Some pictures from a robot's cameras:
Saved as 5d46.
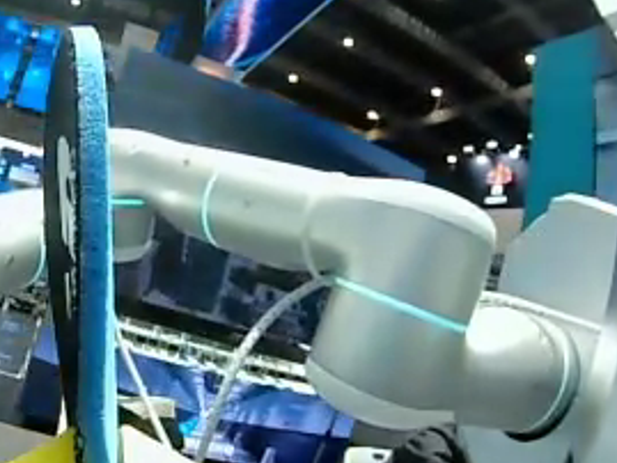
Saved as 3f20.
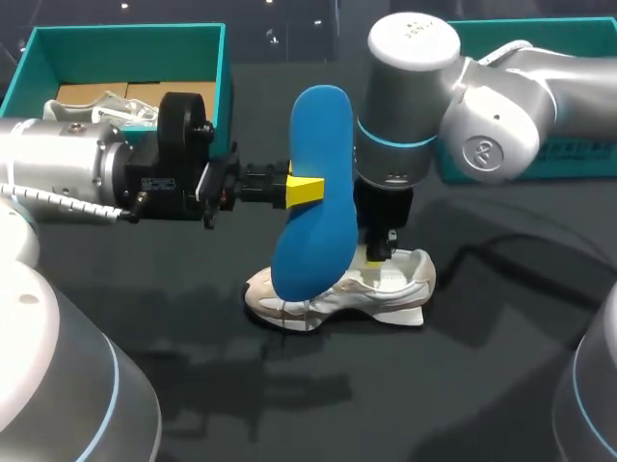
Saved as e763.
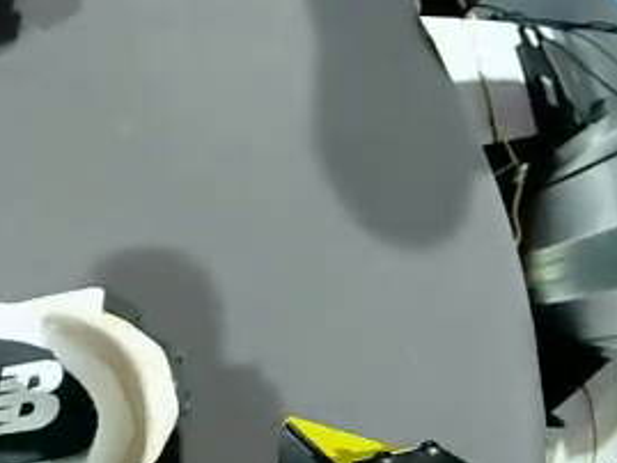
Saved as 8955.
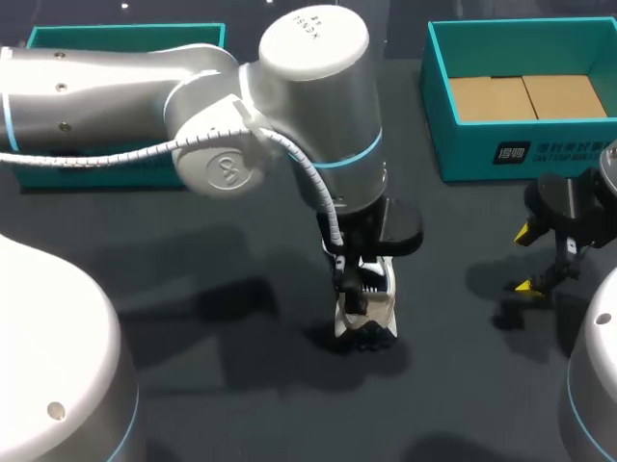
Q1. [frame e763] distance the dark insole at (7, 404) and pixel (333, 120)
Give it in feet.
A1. about 0.8 feet

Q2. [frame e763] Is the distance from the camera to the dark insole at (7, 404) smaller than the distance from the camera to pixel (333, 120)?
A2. yes

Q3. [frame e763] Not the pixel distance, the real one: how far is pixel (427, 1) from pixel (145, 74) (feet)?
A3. about 4.7 feet

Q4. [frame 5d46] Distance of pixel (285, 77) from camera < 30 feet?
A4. yes

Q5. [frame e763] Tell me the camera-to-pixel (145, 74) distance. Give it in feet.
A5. about 0.9 feet

